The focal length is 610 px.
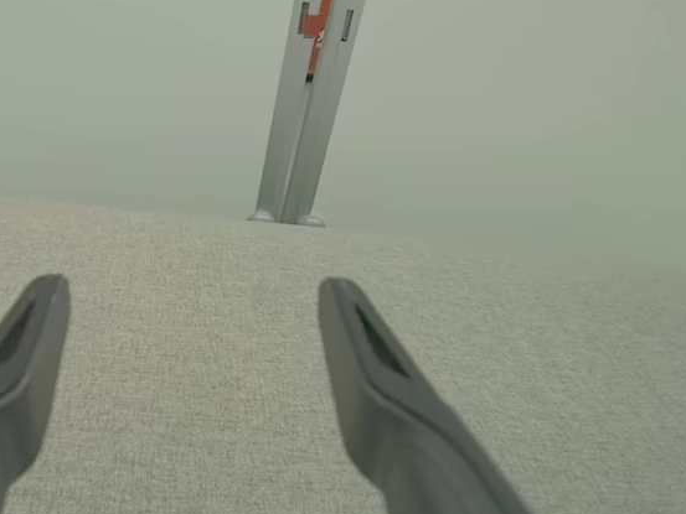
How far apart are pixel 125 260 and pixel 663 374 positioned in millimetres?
323

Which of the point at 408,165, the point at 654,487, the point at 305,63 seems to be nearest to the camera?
the point at 654,487

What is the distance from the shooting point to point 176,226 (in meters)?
0.436

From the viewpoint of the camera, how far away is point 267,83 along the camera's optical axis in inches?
28.70

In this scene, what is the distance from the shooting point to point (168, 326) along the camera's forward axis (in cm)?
31.7

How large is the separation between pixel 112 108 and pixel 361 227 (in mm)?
368

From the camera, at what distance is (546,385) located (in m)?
0.358

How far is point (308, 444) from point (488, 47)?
0.633 metres

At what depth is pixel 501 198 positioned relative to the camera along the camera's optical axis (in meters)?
0.893

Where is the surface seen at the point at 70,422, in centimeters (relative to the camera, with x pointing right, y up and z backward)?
(-11.5, -7.2, -24.1)

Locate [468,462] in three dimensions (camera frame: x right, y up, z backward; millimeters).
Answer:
(14, -24, -76)

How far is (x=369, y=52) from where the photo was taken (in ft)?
2.448

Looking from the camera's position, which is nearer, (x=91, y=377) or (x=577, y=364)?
(x=91, y=377)

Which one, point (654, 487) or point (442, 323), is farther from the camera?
point (442, 323)

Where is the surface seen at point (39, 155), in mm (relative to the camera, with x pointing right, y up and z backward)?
(-371, 130, -690)

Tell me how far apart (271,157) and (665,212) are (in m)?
0.560

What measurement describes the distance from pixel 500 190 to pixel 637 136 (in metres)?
0.179

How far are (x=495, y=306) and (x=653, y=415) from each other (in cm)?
10.4

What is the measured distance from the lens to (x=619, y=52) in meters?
0.829

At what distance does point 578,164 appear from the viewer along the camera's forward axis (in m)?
0.895

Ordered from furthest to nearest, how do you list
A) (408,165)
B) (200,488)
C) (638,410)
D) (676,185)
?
(676,185)
(408,165)
(638,410)
(200,488)

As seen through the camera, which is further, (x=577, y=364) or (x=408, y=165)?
(x=408, y=165)

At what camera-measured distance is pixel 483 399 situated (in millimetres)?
333
